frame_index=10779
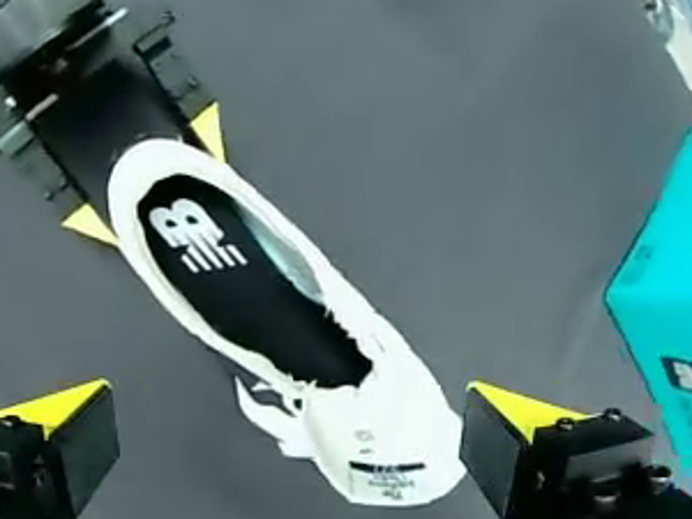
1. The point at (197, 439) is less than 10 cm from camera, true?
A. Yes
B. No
B
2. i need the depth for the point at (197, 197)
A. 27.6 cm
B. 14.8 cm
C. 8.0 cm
A
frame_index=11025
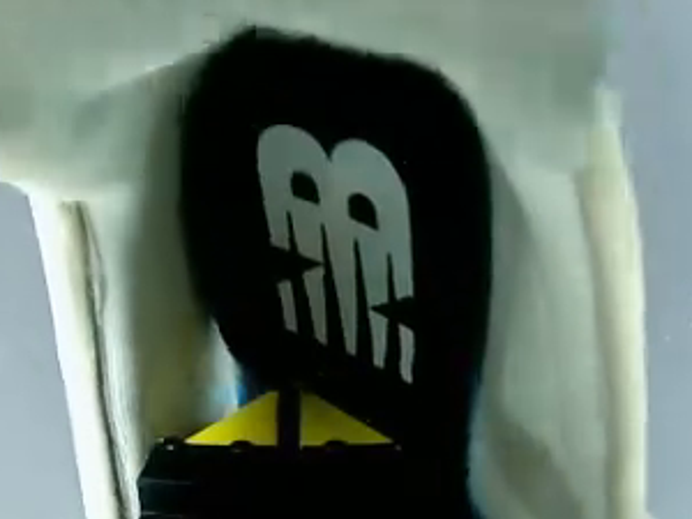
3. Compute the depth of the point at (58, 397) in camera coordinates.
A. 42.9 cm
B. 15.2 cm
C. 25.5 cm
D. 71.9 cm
B
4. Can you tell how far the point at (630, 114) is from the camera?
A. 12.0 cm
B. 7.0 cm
A
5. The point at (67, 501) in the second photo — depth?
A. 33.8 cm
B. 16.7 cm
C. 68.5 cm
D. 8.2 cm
B
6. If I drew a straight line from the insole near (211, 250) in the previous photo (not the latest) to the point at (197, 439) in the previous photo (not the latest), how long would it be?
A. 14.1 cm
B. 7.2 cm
A
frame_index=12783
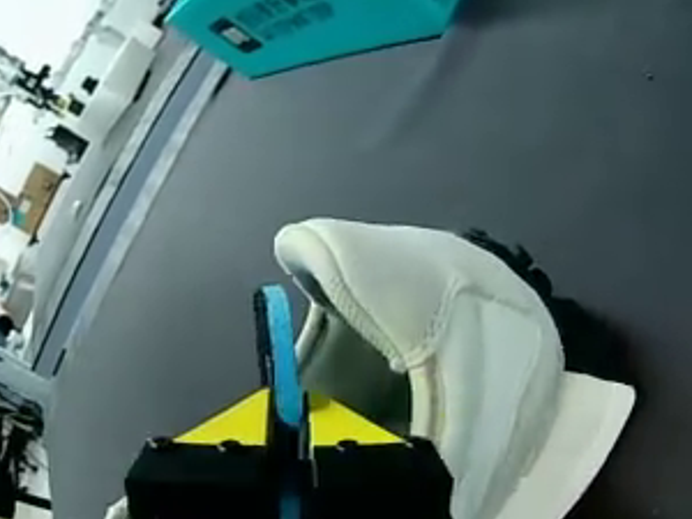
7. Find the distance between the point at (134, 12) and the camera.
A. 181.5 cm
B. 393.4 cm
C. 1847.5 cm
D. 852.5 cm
B
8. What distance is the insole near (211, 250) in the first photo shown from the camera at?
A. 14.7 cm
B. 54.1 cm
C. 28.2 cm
C
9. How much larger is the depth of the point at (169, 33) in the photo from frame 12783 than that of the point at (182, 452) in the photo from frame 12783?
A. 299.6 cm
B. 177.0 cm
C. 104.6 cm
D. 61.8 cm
B
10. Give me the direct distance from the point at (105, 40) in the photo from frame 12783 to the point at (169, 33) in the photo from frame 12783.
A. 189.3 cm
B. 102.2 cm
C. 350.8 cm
A
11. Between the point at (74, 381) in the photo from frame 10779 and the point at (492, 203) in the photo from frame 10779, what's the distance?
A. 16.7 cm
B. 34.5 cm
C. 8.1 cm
B
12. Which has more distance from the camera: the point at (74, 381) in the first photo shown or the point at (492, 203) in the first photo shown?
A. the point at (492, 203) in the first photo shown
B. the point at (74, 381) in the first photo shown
A
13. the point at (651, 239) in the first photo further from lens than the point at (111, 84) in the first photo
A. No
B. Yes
B
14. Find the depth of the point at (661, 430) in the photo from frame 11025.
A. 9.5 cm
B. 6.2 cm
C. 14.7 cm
C
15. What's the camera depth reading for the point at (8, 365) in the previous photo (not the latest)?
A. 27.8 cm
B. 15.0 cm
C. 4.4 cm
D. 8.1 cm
B
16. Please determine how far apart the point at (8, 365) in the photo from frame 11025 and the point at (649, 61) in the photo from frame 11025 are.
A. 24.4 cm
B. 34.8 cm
A
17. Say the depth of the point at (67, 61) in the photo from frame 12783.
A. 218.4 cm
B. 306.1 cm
B
